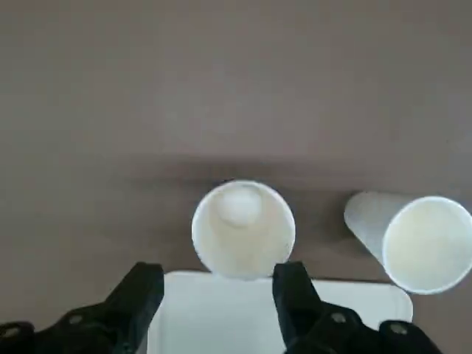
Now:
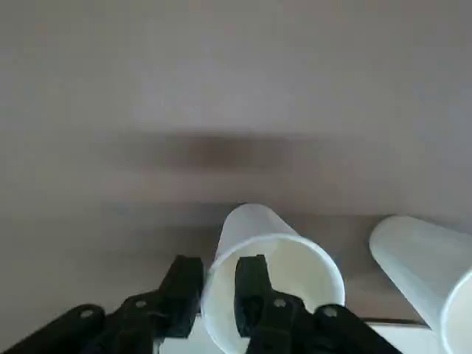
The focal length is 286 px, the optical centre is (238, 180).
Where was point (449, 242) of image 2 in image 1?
[393, 200]
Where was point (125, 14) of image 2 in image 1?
[151, 38]
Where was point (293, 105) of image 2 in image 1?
[278, 105]
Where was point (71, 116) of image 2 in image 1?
[108, 115]
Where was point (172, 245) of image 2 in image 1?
[185, 217]
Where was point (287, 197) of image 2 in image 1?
[276, 177]
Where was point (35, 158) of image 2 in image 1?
[79, 147]
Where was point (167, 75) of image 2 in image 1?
[181, 83]
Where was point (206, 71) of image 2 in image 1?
[211, 80]
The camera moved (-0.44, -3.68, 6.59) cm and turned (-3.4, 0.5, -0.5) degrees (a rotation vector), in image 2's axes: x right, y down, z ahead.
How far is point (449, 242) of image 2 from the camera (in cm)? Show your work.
In image 1: (393, 200)
Lens distortion: small
With the camera's turn undone = (393, 200) rotated by (3.4, -0.5, 0.5) degrees = (389, 184)
Disparity in x = 389 - 449 = -60 px
Pixels from centre = 389 - 238 = 151 px
Depth = (focal length × move right - pixels from centre × move ahead) / disparity = (286 × (-0.44) - 151 × 6.59) / (-60) = (-125.84 - 995.09) / (-60) = -1120.93 / (-60) = 18.7 cm
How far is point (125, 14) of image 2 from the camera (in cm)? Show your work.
In image 1: (151, 38)
Lens distortion: small
With the camera's turn undone = (151, 38) rotated by (3.4, -0.5, 0.5) degrees = (147, 15)
Disparity in x = 147 - 125 = 22 px
Pixels from centre = 147 - 238 = -91 px
Depth = (focal length × move right - pixels from centre × move ahead) / disparity = (286 × (-0.44) - (-91) × 6.59) / 22 = (-125.84 - (-599.69)) / 22 = 473.85 / 22 = 21.5 cm
